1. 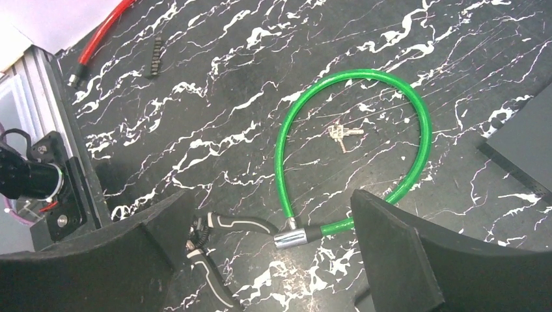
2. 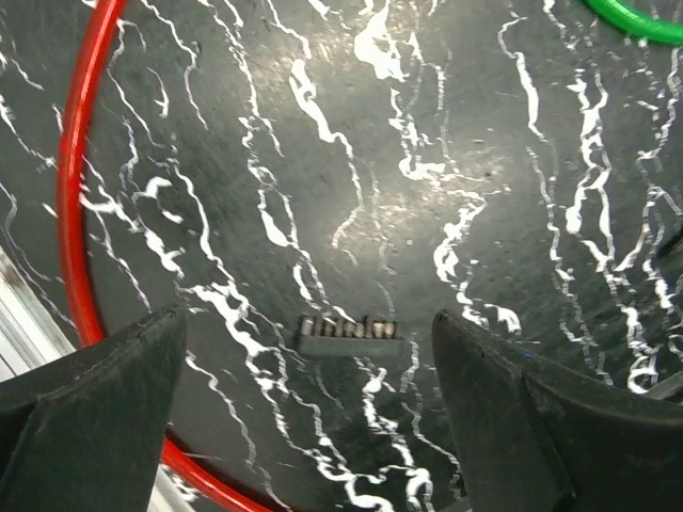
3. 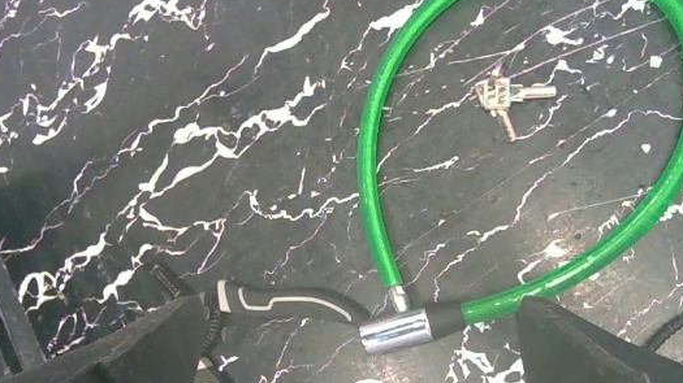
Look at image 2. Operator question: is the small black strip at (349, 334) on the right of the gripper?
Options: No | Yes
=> Yes
